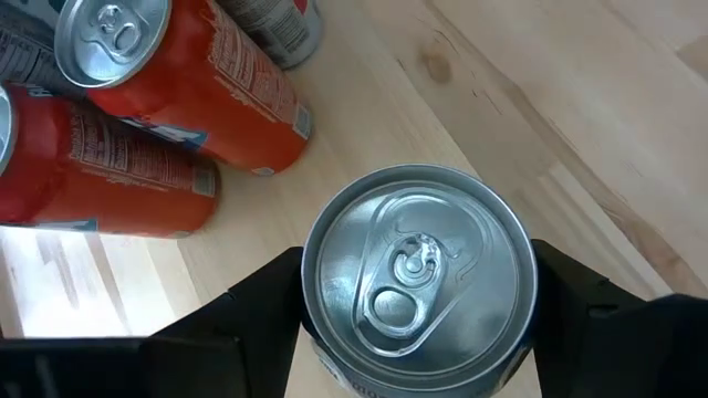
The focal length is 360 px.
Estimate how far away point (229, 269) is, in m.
0.238
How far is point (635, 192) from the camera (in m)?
0.219
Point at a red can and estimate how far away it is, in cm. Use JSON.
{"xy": [94, 177], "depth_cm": 16.4}
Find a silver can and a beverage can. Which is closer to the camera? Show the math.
Silver can: pixel (422, 276), depth ≈ 8.5 cm
Beverage can: pixel (28, 64), depth ≈ 16.2 cm
Depths: 8.5 < 16.2
Answer: silver can
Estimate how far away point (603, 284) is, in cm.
7.5
